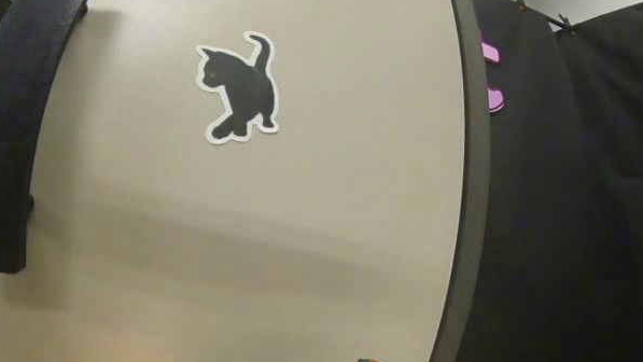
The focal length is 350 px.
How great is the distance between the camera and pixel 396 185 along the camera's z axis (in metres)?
0.161

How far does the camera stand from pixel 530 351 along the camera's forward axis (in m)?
0.617

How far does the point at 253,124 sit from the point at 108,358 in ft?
0.416

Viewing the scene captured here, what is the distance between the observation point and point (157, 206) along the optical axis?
4.67 inches

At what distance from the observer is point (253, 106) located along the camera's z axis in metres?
0.137

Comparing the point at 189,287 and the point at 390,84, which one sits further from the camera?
the point at 390,84

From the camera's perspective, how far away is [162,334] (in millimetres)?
114

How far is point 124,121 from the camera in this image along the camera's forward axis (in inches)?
4.57

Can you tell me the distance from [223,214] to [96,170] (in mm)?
54

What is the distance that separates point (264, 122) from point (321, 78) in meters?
0.037

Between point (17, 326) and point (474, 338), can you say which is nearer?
point (17, 326)

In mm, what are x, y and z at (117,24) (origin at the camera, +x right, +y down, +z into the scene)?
(-83, -82, 117)

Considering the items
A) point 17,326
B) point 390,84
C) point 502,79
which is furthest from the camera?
point 502,79

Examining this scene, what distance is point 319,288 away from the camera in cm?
14.2

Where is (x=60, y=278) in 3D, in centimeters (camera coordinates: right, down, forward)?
(-10.0, 4.0, 9.9)

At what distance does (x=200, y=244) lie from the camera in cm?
12.4

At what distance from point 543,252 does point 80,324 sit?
2.729 ft

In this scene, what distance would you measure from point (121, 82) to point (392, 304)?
16.7cm

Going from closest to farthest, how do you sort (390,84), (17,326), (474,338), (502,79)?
(17,326) < (390,84) < (474,338) < (502,79)

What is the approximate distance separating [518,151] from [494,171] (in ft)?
0.315

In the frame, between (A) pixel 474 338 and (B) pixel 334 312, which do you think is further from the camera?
(A) pixel 474 338

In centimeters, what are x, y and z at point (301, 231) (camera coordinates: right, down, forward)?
(-0.8, 2.3, 14.0)

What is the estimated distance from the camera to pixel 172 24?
0.126m
